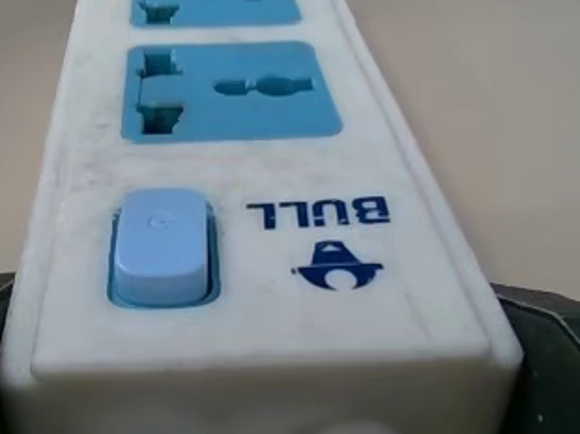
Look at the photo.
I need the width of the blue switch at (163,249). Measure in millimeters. 11mm
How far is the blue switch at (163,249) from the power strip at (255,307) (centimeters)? 1.2cm
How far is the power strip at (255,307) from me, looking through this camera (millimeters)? 79mm
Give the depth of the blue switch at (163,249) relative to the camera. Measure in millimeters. 81mm
